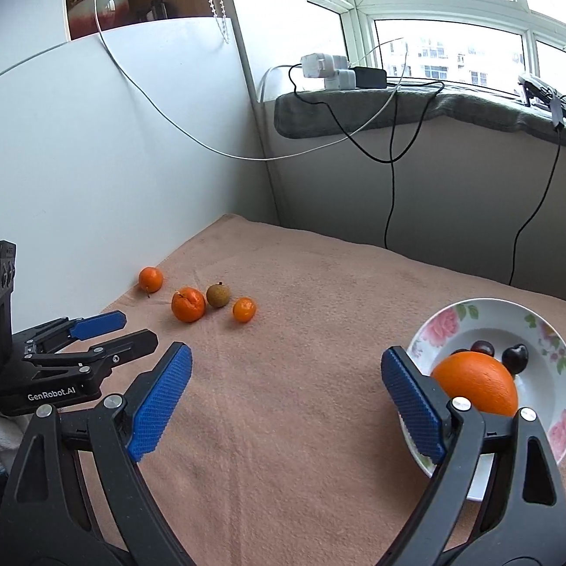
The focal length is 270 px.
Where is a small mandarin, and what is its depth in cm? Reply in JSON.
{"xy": [244, 309], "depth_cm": 27.9}
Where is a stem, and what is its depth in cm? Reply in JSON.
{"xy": [149, 294], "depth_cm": 35.5}
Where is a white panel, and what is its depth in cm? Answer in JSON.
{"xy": [65, 166], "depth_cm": 22.9}
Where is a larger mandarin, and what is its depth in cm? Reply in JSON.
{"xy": [188, 305], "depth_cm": 29.0}
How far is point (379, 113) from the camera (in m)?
0.322
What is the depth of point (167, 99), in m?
0.315
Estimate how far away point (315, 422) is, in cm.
19.0
